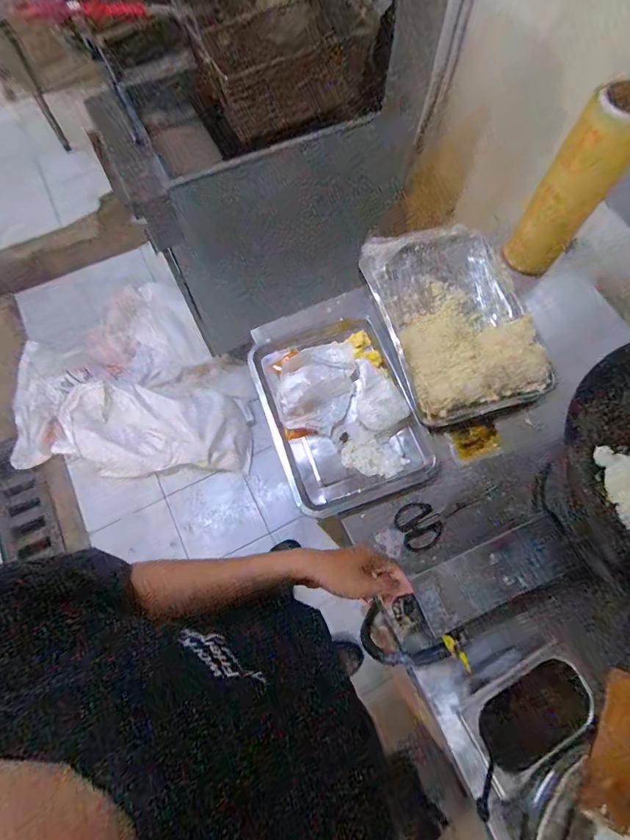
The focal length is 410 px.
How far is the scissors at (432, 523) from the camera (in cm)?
69.6
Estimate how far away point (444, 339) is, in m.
0.76
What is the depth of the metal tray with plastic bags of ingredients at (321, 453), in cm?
73.6
